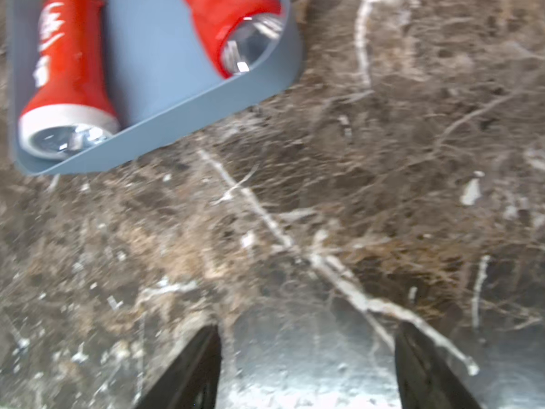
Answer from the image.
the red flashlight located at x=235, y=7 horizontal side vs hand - left
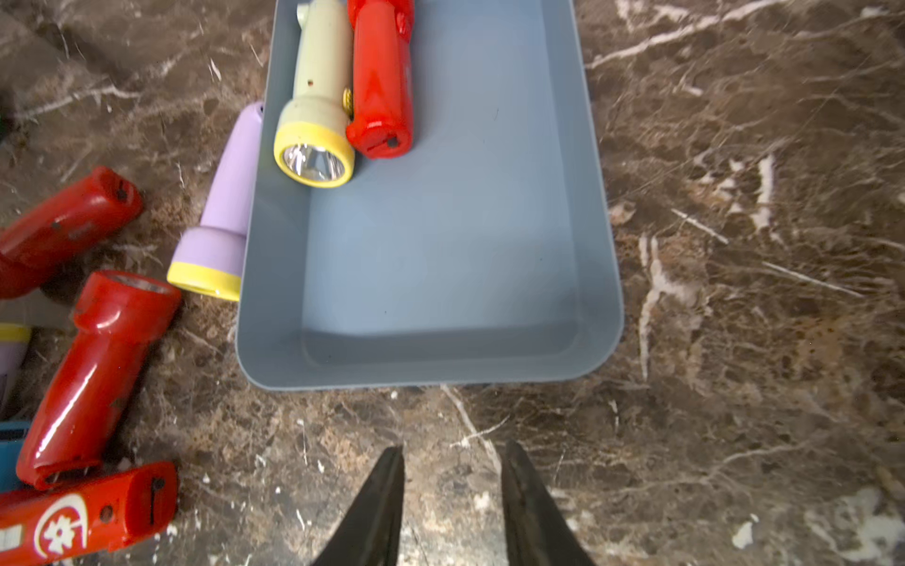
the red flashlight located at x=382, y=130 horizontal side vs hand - left
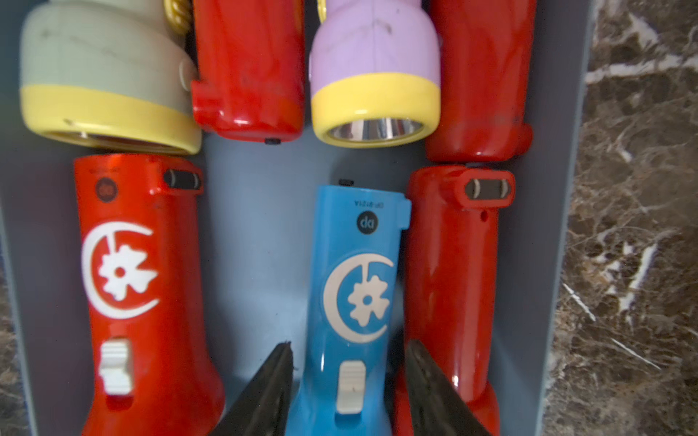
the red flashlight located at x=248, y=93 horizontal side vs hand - left
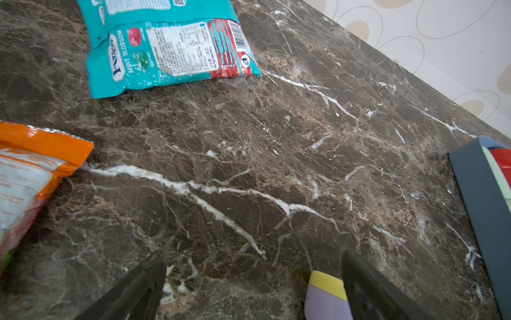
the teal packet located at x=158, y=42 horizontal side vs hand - left
